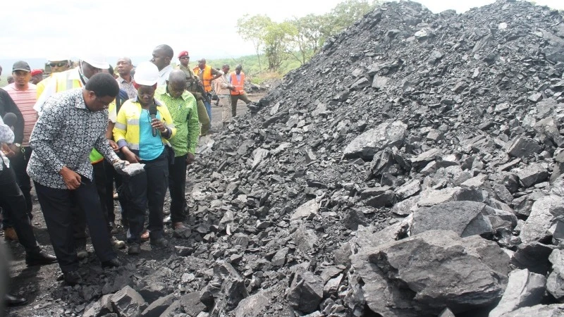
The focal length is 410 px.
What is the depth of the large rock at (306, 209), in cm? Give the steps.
Endpoints: (290, 216), (319, 205)
Actual size ~ 37.5 cm
Apparent size = sqrt((319 - 290)**2 + (216 - 205)**2) = 31 px
Depth = focal length * actual size / apparent size = 410 * 37.5 / 31 = 496.0 cm
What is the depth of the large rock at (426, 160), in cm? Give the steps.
Endpoints: (411, 165), (441, 151)
Actual size ~ 42.0 cm
Apparent size = sqrt((441 - 411)**2 + (165 - 151)**2) = 33 px
Depth = focal length * actual size / apparent size = 410 * 42.0 / 33 = 521.8 cm
